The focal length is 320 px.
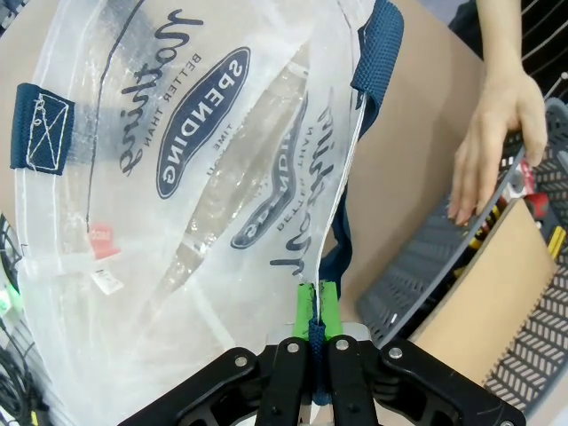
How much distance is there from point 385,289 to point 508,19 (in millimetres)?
327

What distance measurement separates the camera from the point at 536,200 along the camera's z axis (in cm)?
33.3

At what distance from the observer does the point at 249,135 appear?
11.68 inches

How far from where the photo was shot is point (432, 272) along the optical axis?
25.2 centimetres

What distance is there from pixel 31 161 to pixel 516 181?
1.523 ft

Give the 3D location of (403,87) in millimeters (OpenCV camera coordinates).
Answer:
(143, -159, 345)

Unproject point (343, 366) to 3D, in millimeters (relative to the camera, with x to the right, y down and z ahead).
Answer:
(17, 43, 86)

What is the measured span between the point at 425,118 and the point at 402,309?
0.230m

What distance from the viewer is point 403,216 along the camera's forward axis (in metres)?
0.353

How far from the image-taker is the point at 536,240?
0.341 meters

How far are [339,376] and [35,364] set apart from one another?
720mm

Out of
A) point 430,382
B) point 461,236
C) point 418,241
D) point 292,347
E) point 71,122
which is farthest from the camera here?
point 418,241

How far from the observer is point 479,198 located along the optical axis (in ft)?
0.804

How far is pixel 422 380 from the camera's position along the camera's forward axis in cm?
7.5

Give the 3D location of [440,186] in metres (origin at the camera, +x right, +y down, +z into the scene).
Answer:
(0.187, -0.039, 0.352)

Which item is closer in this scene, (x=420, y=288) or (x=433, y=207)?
(x=420, y=288)

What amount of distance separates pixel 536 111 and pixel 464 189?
0.105 meters

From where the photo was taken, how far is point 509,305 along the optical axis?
35.3cm

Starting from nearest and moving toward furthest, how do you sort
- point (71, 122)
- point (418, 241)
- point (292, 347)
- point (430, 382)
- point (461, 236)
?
point (430, 382)
point (292, 347)
point (71, 122)
point (461, 236)
point (418, 241)

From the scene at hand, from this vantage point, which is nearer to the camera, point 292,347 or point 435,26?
point 292,347

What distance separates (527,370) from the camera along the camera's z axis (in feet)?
1.020

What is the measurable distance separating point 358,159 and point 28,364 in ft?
2.456

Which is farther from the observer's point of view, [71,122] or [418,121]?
[418,121]
